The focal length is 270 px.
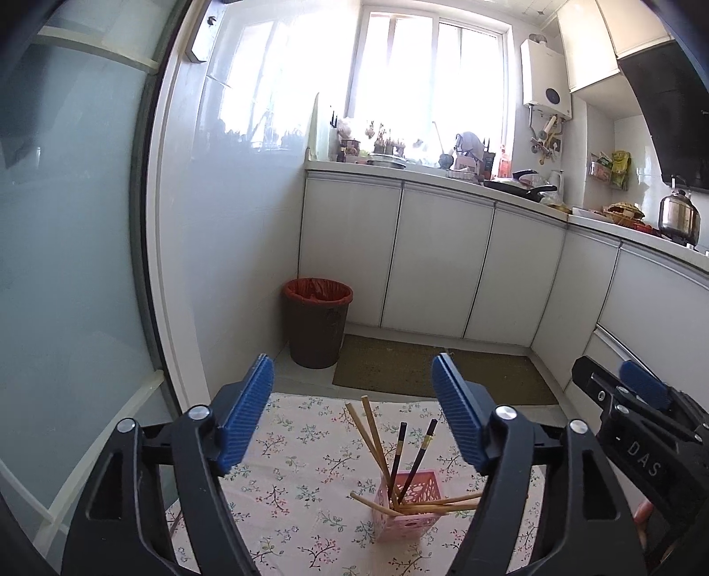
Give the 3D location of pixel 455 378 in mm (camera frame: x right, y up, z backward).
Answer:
(39, -34, -97)

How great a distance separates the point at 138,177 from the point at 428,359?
1.193 meters

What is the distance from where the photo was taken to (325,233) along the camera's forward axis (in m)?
1.119

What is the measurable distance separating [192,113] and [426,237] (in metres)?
0.969

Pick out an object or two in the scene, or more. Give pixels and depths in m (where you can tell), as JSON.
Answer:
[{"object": "floral tablecloth", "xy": [293, 479], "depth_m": 0.346}, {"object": "pink perforated holder", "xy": [410, 505], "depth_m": 0.266}, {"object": "glass door", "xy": [67, 222]}, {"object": "red liner", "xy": [319, 290], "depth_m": 1.126}]

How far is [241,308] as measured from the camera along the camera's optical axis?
716 millimetres

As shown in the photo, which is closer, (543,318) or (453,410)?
(453,410)

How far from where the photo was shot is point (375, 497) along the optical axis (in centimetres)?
32.4

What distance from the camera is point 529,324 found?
3.727ft

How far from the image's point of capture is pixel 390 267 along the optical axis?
1.134 m

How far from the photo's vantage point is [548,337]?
3.378 ft

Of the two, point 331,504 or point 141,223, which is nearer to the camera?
point 141,223

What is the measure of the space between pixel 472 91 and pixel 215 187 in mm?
1755

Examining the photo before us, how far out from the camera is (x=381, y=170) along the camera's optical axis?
3.256ft

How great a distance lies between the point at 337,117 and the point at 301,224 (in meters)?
0.759

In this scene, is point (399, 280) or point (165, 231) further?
point (399, 280)

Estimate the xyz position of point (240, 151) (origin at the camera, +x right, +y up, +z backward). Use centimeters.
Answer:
(-27.0, 32.7, -54.8)

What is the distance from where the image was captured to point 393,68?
136.1 centimetres
